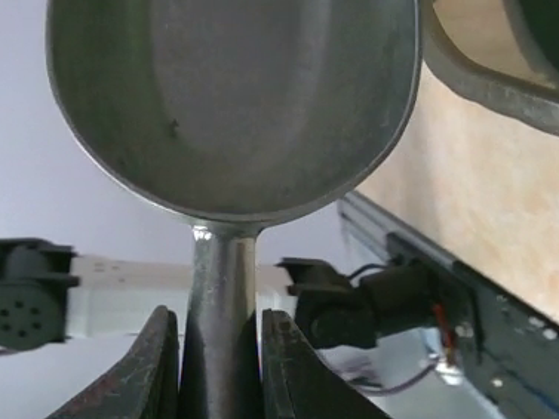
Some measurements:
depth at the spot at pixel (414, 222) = 646 mm
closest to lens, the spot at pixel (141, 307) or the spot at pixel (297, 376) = the spot at pixel (297, 376)
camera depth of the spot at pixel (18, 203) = 832 mm
